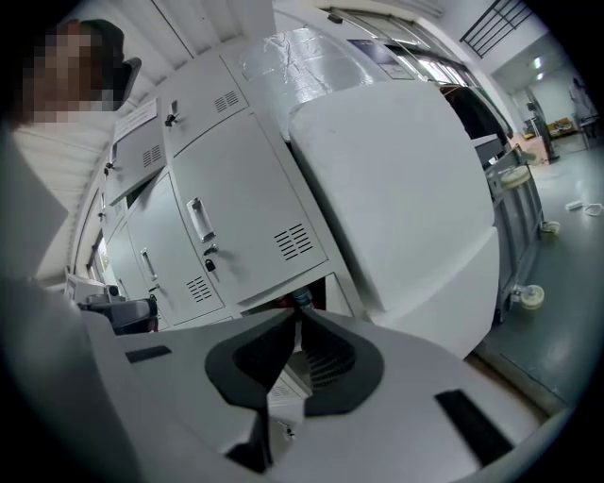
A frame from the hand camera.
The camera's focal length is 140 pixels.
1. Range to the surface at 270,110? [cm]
Estimated at 29.3 centimetres.
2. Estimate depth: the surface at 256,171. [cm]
That's 30.1 centimetres.
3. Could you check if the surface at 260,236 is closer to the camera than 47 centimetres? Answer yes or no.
Yes.
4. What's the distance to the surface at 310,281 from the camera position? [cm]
It's about 32.6 centimetres away.
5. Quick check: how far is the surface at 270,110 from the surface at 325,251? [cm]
The distance is about 38.8 centimetres.
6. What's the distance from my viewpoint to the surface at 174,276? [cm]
33.6 centimetres.
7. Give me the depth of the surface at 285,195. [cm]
Roughly 30.5 centimetres.
